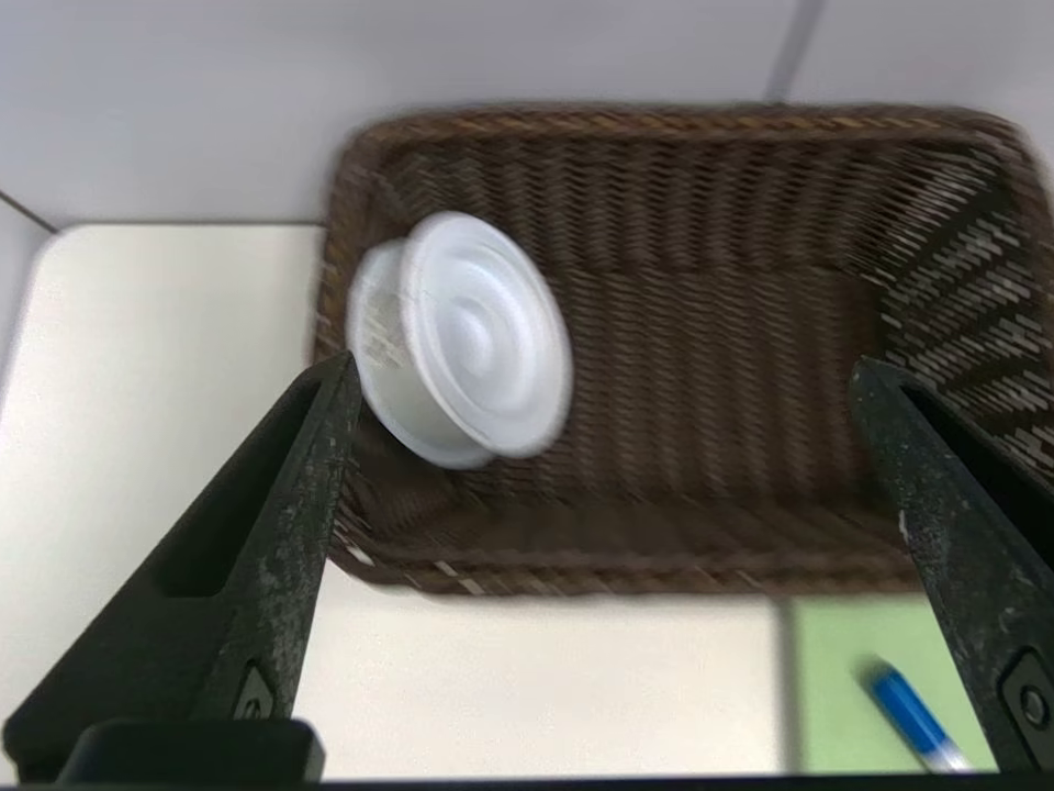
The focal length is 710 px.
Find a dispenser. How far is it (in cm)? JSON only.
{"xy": [461, 335], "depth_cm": 31.8}
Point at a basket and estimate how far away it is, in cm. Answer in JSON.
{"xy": [950, 331], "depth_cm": 33.2}
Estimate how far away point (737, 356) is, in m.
0.379
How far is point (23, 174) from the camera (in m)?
0.378
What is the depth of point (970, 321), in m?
0.321
